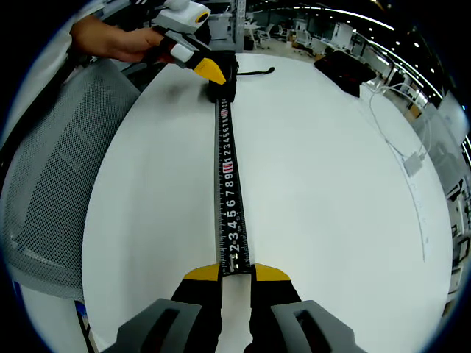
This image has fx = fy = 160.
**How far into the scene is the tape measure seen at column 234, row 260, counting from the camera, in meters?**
0.110 m

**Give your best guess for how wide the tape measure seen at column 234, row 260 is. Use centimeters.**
2.4 cm

